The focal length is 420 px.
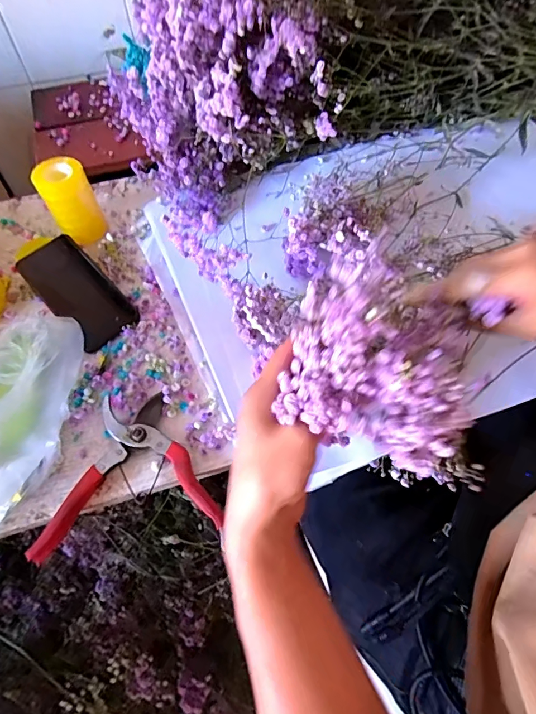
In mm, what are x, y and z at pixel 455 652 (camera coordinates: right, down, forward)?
(178, 280, 394)

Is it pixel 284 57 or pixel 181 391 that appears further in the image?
pixel 284 57

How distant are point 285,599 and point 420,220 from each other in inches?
18.66

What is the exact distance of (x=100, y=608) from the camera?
687 millimetres

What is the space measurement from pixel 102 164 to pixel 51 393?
1.483 feet

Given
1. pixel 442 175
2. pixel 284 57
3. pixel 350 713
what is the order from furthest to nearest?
pixel 442 175 > pixel 284 57 > pixel 350 713

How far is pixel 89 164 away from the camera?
66.9 centimetres

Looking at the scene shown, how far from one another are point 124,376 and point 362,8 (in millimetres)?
545

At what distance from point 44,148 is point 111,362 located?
44.7cm

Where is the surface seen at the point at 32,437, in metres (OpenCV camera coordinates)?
(-0.199, 0.068, 0.351)

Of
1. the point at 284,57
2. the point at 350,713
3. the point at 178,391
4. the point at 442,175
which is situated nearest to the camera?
the point at 350,713

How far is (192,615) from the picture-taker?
66.1 centimetres

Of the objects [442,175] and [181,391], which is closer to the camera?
[181,391]

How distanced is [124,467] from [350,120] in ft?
1.939

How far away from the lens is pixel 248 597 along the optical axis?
10.25 inches

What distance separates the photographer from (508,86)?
705 millimetres

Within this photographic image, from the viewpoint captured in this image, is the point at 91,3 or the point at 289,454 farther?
the point at 91,3

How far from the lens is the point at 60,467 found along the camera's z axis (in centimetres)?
41.4

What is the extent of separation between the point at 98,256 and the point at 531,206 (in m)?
0.634

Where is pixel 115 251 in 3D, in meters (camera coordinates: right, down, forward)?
(-0.204, -0.141, 0.560)

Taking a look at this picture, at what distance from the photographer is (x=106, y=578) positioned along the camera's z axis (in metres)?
0.748

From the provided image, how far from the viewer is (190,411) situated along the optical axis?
44.4 centimetres

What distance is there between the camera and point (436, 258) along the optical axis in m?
0.508
